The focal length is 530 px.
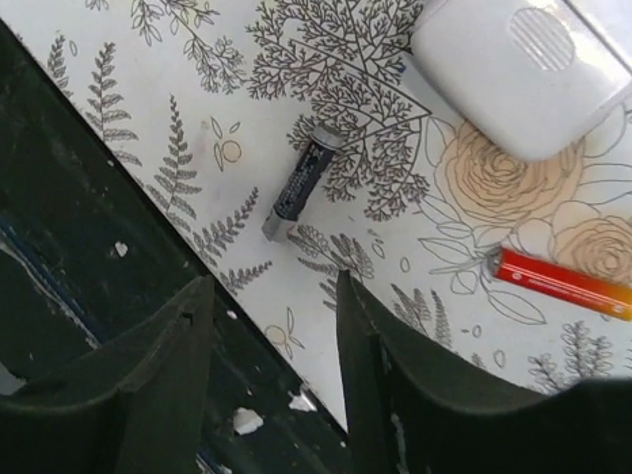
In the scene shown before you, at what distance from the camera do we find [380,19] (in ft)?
0.524

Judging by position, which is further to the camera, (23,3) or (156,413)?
(23,3)

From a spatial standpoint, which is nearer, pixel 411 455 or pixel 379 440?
pixel 411 455

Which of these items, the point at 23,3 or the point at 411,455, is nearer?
the point at 411,455

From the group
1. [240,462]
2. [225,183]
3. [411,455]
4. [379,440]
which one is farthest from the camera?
[240,462]

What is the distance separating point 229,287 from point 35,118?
10.0cm

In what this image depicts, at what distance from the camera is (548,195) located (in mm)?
169

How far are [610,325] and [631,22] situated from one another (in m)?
0.096

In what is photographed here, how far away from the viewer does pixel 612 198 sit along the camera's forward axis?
16.6cm

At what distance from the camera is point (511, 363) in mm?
192

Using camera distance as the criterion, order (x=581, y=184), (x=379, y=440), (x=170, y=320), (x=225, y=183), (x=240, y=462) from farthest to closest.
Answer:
(x=240, y=462), (x=225, y=183), (x=581, y=184), (x=170, y=320), (x=379, y=440)

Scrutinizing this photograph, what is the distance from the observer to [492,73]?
14.3 centimetres

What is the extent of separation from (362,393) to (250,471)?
0.162 meters

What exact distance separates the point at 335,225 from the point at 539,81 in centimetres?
7.7

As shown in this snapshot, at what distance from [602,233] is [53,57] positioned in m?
0.195

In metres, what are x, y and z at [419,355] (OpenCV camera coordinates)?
(0.017, 0.020, 0.092)

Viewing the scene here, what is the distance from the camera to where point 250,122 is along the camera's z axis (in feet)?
0.588

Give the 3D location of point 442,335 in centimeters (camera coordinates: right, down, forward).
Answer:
(4.5, 3.5, 19.3)

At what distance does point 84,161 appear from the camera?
201 mm

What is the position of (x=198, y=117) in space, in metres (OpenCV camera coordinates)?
(-0.041, -0.042, 0.182)

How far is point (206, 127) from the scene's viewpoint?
18.3 centimetres

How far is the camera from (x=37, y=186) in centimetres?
20.8

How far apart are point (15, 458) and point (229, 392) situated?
189mm
